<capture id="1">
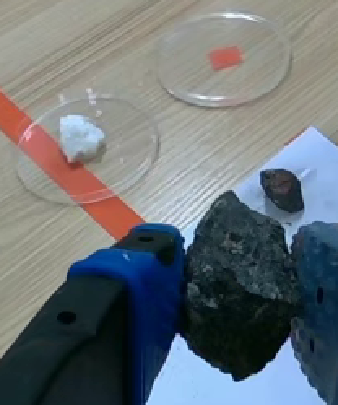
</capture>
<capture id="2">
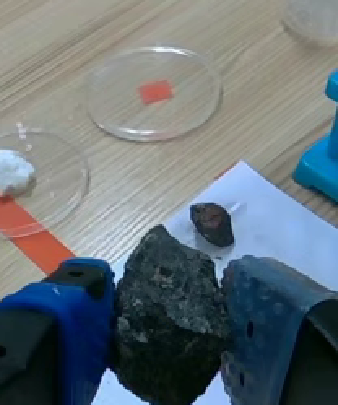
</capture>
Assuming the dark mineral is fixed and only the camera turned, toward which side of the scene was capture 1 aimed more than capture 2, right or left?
Left.
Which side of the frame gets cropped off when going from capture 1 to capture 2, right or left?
Left.
